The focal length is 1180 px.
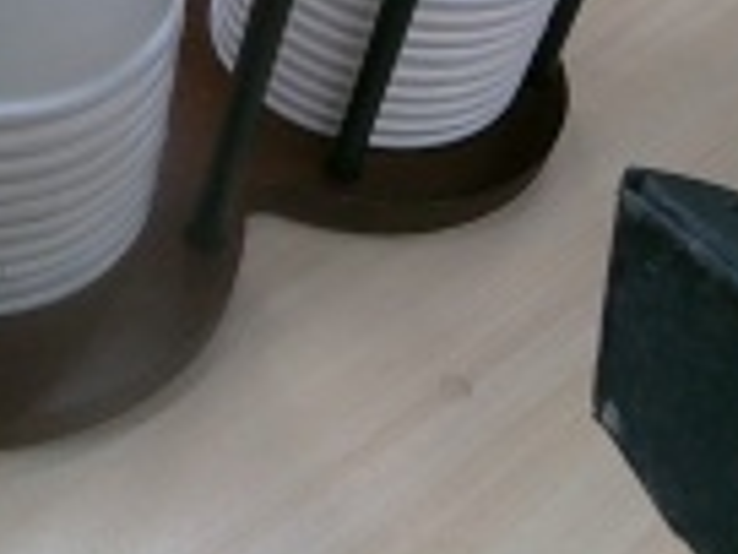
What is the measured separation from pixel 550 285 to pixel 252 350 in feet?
0.233

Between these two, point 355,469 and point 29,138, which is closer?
point 29,138

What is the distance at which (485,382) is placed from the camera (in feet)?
0.813

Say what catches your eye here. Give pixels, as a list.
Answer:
- wire holder (84,344)

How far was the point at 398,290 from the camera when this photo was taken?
0.257m

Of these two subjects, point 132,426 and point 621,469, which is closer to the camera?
point 132,426

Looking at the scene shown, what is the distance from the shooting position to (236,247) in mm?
239

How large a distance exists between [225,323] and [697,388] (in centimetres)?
15.5

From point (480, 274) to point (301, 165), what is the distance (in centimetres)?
4.6

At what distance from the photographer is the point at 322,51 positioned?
24.7 centimetres

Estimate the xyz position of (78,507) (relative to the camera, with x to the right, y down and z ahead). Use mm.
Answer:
(-51, 41, 205)

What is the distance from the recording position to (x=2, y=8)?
162mm

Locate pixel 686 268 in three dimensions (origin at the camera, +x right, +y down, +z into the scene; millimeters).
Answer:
(23, -1, 94)

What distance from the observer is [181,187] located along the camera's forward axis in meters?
0.242

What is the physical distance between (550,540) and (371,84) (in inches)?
3.62

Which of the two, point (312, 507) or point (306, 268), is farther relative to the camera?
point (306, 268)

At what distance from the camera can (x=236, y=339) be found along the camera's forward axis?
0.779 feet

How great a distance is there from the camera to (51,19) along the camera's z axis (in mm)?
168
